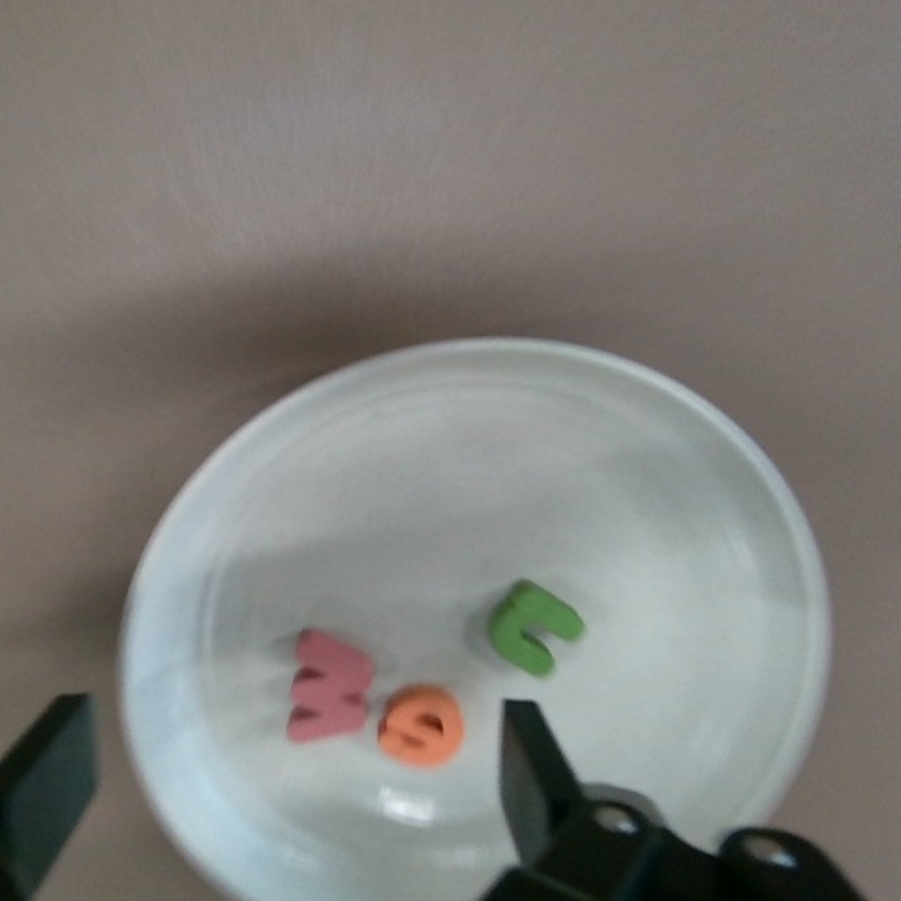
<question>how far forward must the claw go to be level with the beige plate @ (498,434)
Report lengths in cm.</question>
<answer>About 5.3 centimeters along the axis.</answer>
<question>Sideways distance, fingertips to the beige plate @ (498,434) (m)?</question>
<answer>Probably 0.054 meters to the right.</answer>
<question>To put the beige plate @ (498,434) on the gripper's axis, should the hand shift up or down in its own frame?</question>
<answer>Go up.</answer>
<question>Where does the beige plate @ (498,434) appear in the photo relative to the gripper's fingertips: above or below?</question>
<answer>In the photo, the beige plate @ (498,434) is above the gripper's fingertips.</answer>
